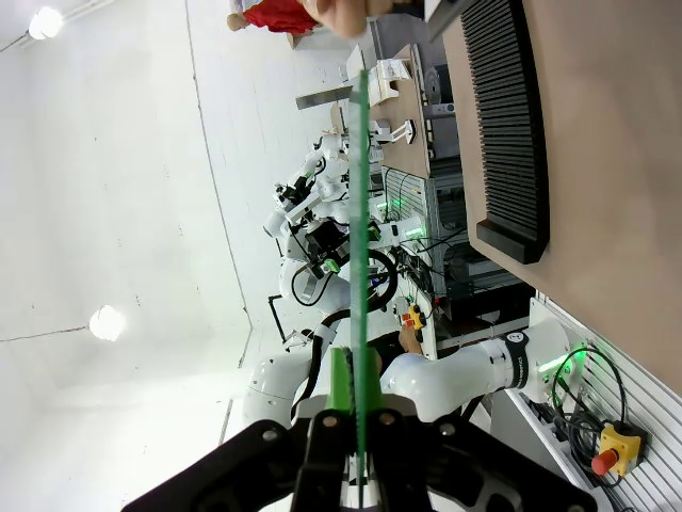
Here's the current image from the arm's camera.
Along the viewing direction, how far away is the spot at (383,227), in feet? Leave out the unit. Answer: 6.1
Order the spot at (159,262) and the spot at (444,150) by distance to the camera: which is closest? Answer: spot at (444,150)
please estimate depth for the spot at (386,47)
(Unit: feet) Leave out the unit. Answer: 13.8
